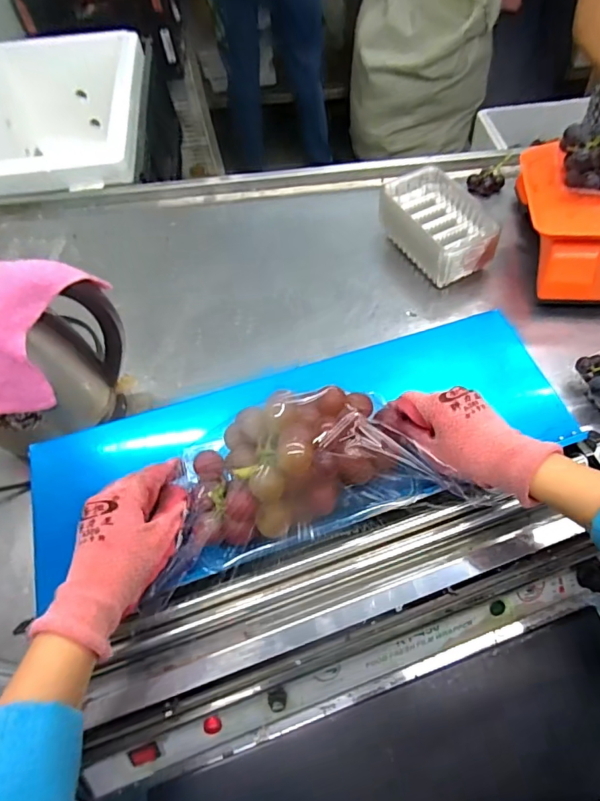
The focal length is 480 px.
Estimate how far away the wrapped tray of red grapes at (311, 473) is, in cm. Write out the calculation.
Endpoints: (180, 554), (429, 463)
True size ~ 20.6 cm
Size in pixels = sqrt((429 - 180)**2 + (554 - 463)**2) = 265 px
Depth = focal length * true size / size in pixels = 480 * 20.6 / 265 = 37.3 cm
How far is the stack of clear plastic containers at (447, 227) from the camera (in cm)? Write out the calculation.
Endpoints: (391, 178), (481, 270)
True size ~ 20.7 cm
Size in pixels = sqrt((481 - 391)**2 + (270 - 178)**2) = 129 px
Depth = focal length * true size / size in pixels = 480 * 20.7 / 129 = 77.0 cm
